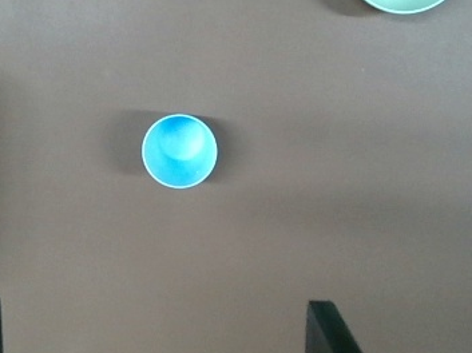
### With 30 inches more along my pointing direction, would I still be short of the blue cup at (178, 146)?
nope

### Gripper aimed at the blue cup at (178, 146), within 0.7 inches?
yep

